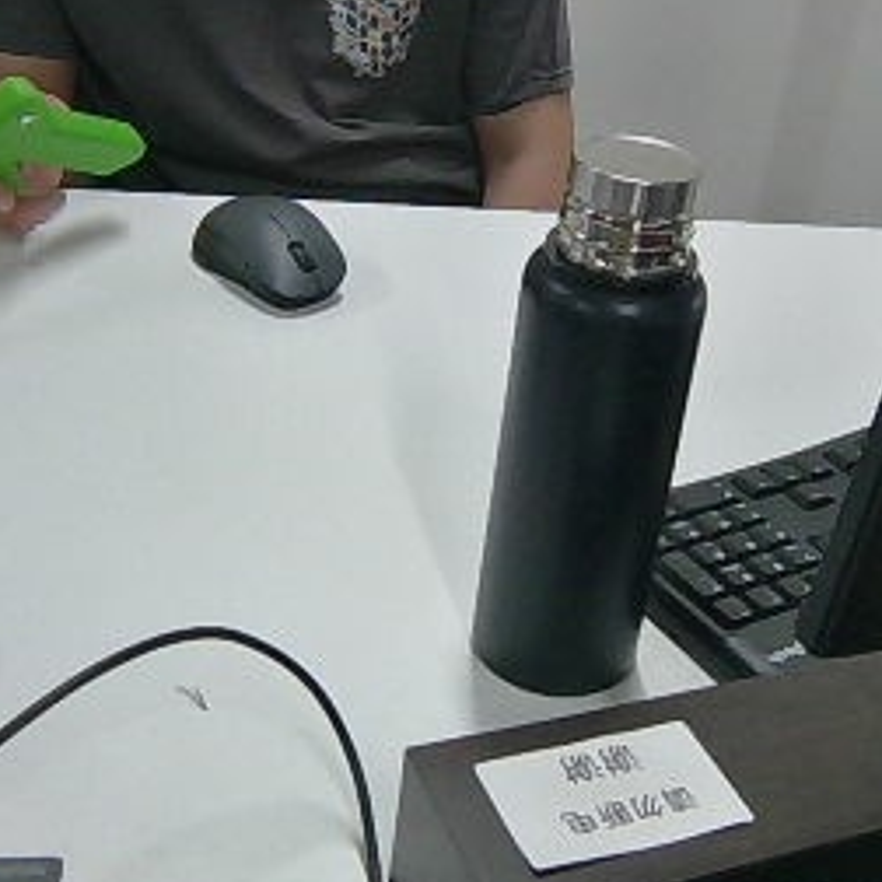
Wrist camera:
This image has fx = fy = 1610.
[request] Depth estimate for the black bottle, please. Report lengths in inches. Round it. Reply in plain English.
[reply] The z-distance from the camera to the black bottle is 23 inches.
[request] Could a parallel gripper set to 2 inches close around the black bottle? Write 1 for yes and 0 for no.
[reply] 0
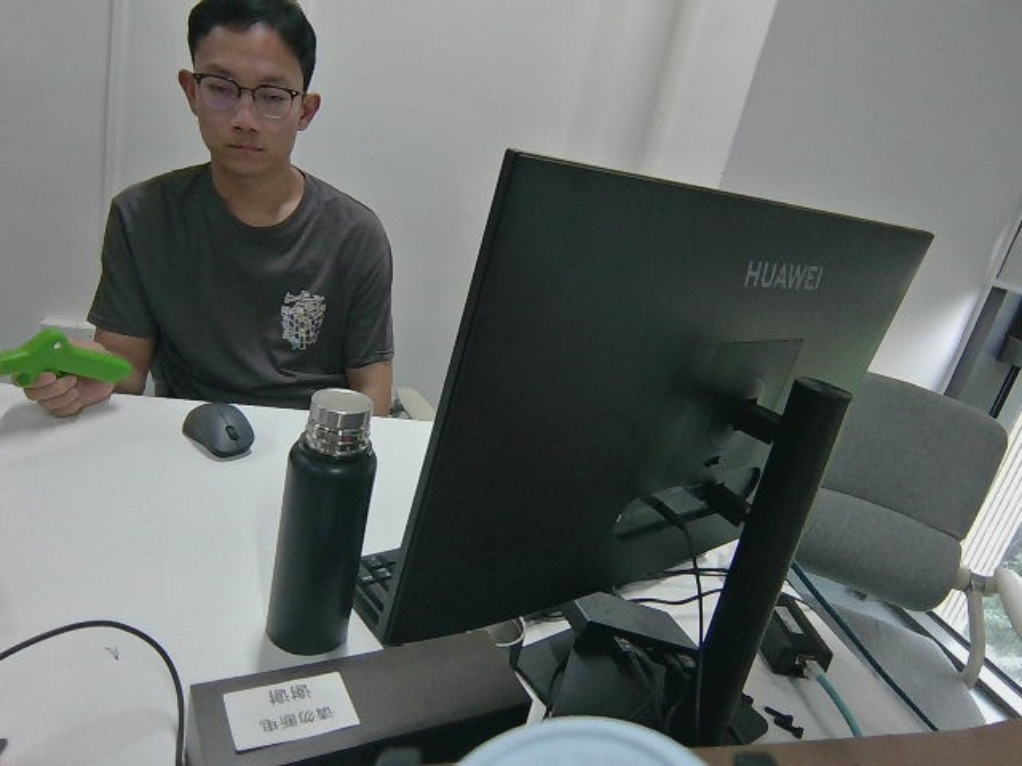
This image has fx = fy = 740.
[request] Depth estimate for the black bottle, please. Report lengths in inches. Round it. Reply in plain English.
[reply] The z-distance from the camera to the black bottle is 23 inches.
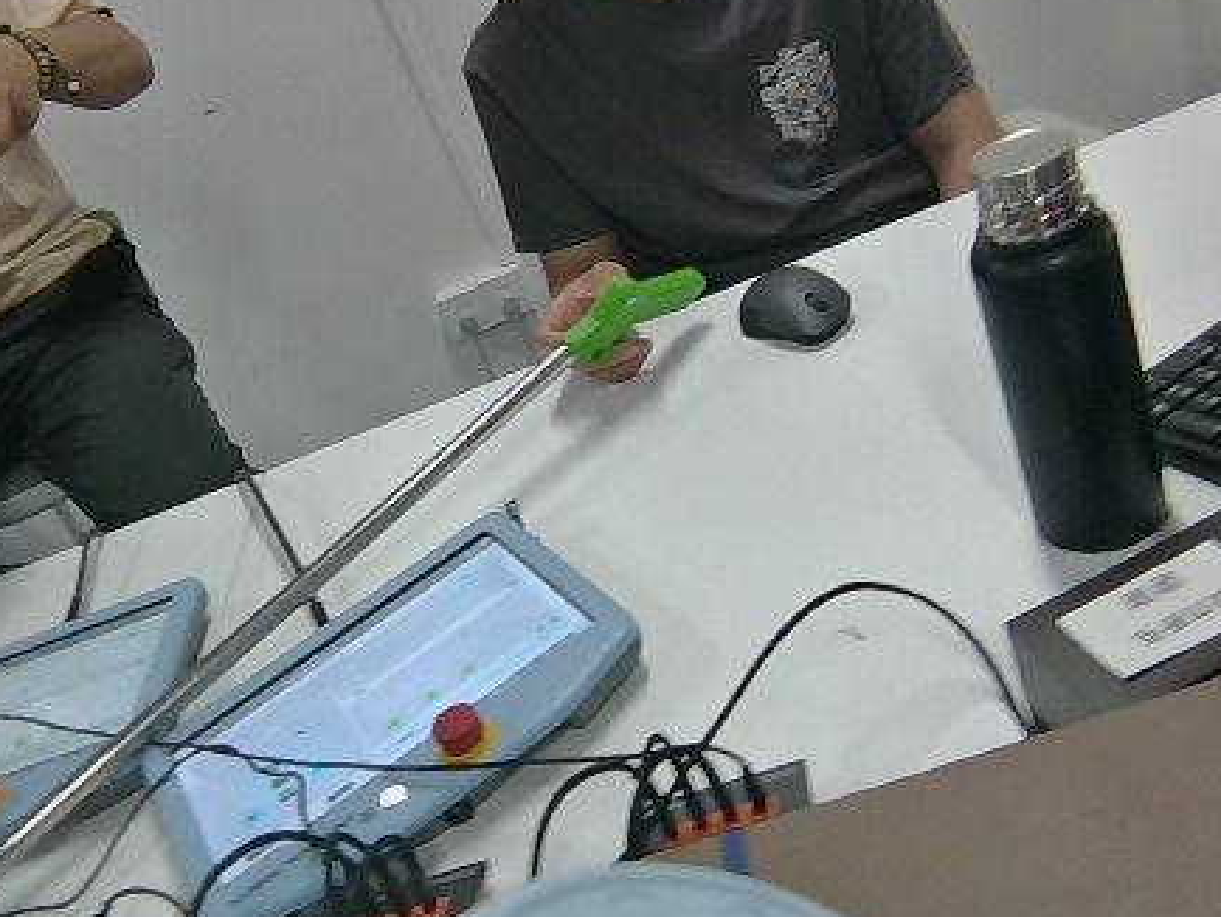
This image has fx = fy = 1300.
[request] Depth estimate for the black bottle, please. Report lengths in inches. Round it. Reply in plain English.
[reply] The z-distance from the camera to the black bottle is 24 inches.
